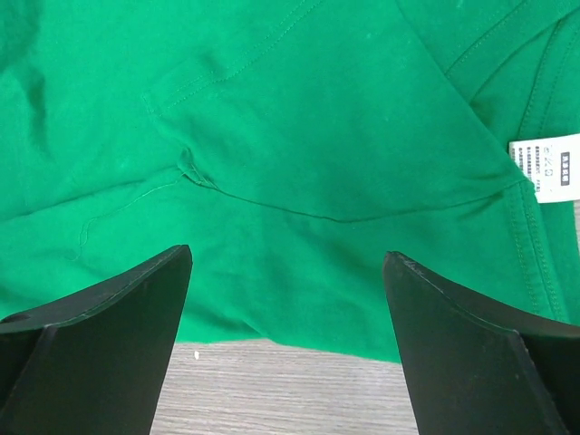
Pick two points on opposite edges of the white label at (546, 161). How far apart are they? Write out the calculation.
Actual size ≈ 3.1 cm
Edges: (544, 139), (551, 201)
Size in pixels = √((551 − 544)² + (201 − 139)²) = 62 px
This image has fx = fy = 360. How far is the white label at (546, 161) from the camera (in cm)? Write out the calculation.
Distance from the camera = focal length × actual size / size in pixels = 360 × 3.1 / 62 = 18.0 cm
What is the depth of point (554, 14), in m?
0.17
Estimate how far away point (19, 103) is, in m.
0.29
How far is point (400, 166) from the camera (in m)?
0.20
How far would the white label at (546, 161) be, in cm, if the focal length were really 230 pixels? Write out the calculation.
Distance from the camera = focal length × actual size / size in pixels = 230 × 3.1 / 62 = 11.5 cm
